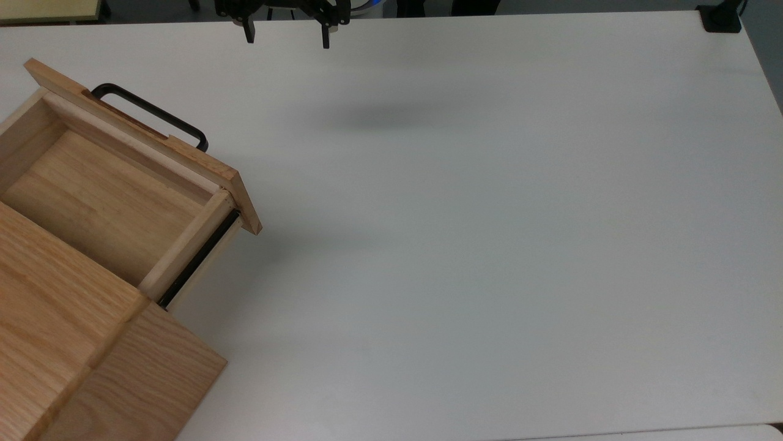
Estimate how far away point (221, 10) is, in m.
0.62
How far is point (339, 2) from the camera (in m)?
0.60
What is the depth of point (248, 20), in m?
0.64
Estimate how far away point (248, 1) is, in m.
0.60
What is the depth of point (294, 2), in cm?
59.4
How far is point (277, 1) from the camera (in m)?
0.60
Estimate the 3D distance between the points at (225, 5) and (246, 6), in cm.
2.7
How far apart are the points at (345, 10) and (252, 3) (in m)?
0.10
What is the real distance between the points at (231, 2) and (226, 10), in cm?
1.4
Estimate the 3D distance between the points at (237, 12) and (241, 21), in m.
0.02
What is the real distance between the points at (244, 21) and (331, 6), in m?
0.10
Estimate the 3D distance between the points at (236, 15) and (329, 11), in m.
0.11
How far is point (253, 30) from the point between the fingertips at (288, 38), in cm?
4.3
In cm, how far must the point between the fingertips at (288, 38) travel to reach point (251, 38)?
4.5
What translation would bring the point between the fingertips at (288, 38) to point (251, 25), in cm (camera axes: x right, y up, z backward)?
-4.2, 1.1, 1.5
